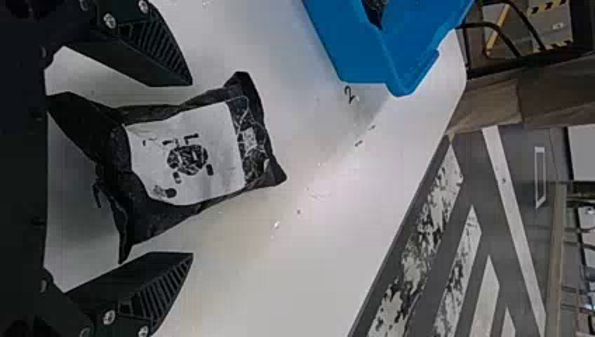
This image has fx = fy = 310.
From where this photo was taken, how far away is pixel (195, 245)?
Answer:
about 0.7 ft
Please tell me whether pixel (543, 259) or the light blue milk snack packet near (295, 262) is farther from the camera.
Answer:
light blue milk snack packet not visible
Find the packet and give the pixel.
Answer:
(188, 159)
